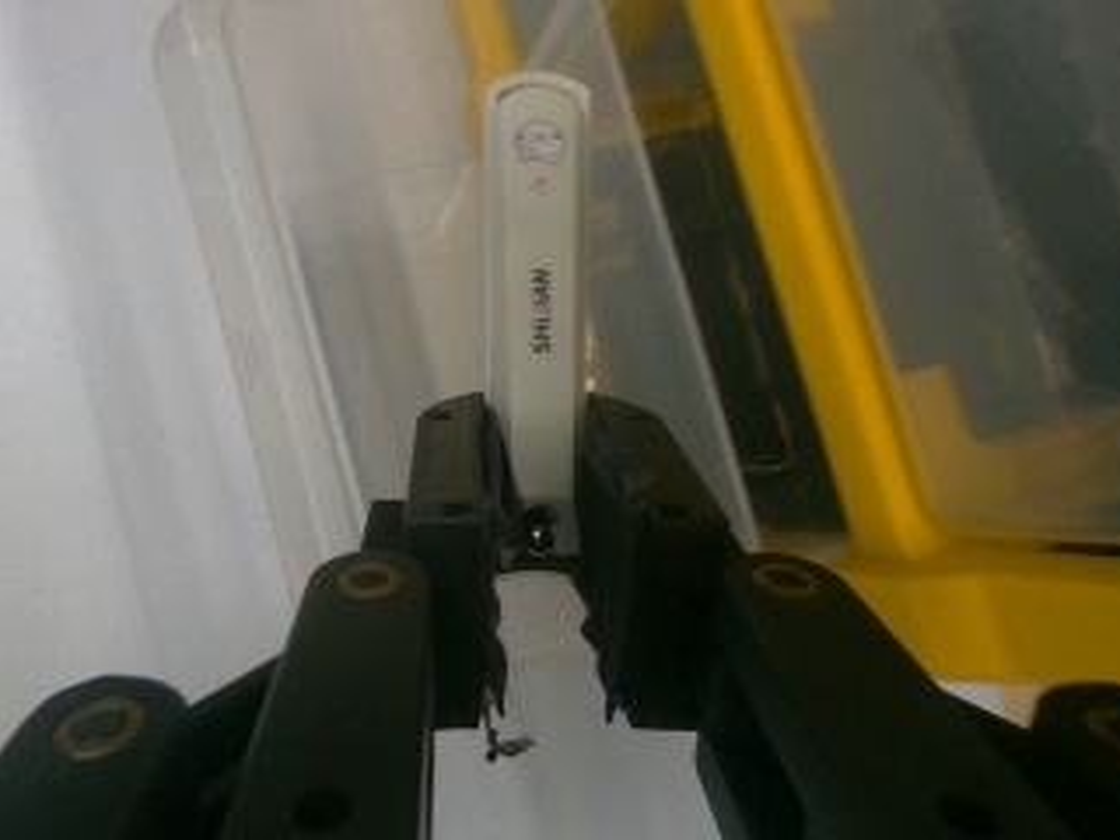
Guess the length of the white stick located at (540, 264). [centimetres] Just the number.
5.1
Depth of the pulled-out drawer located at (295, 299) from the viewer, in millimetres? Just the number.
119
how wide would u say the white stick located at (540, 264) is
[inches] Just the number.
0.4
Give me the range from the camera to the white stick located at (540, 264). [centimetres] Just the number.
8.6
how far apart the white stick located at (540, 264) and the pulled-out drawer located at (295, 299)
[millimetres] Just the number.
48
